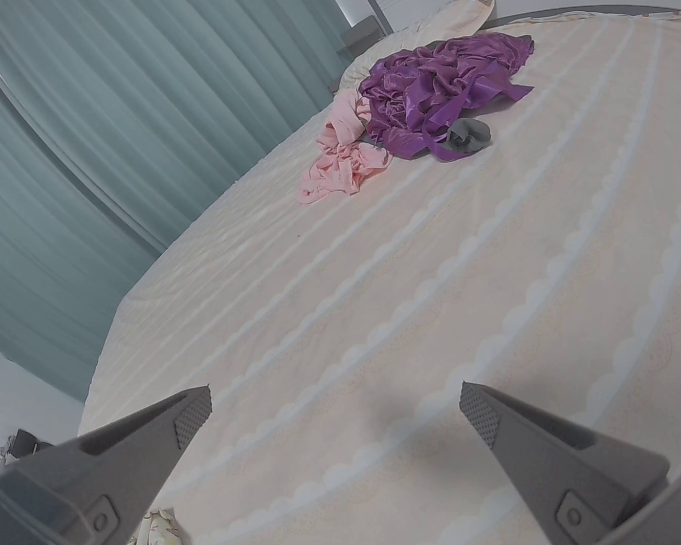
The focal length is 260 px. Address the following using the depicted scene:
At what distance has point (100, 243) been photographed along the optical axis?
1.19 metres

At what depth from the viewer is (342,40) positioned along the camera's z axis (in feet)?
4.31

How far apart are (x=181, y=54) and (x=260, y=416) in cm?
161.7

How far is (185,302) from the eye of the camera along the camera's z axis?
1.758 feet

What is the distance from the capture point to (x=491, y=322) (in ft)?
0.60

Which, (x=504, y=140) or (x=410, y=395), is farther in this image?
(x=504, y=140)

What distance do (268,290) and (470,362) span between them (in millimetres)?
282

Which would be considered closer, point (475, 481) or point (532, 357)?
point (475, 481)

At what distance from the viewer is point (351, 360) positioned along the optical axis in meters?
0.23

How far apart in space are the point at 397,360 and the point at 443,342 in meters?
0.04

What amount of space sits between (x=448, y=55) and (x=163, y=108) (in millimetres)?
1377

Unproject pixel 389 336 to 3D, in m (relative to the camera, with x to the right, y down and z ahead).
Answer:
(0.042, 0.055, 0.225)

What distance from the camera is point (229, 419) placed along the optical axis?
0.26 m

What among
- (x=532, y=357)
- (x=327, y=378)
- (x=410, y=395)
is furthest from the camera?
(x=327, y=378)

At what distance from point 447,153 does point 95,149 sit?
162.1cm

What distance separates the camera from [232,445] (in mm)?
234

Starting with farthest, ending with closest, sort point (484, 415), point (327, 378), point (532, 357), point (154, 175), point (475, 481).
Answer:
point (154, 175), point (327, 378), point (532, 357), point (475, 481), point (484, 415)

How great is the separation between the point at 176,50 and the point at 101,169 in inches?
28.96

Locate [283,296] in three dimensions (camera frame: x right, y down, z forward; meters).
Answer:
(-0.074, 0.032, 0.344)

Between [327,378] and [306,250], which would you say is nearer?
[327,378]

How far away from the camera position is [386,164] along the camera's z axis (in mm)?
413

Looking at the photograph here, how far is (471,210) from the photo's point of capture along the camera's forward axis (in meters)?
0.26

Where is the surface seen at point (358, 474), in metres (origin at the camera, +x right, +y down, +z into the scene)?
(0.014, 0.144, 0.164)
